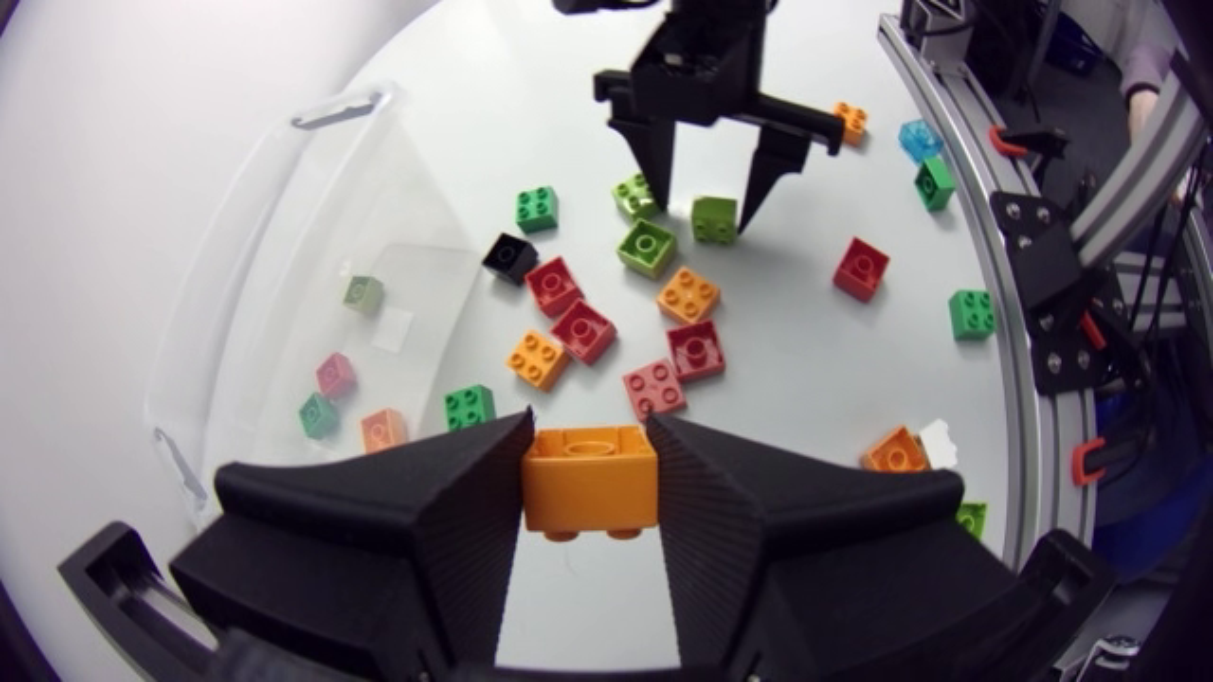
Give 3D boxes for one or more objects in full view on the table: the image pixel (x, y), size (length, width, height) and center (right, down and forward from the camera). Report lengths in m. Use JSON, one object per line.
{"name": "red toy brick", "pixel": [863, 266], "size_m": [0.039, 0.032, 0.023], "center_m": [0.178, -0.044, 0.260]}
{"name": "red toy brick", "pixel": [696, 353], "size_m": [0.034, 0.031, 0.023], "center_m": [0.058, 0.009, 0.273]}
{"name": "red toy brick", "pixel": [584, 332], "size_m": [0.036, 0.033, 0.023], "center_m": [-0.014, -0.004, 0.296]}
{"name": "red toy brick", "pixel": [552, 287], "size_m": [0.038, 0.032, 0.023], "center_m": [-0.038, -0.037, 0.313]}

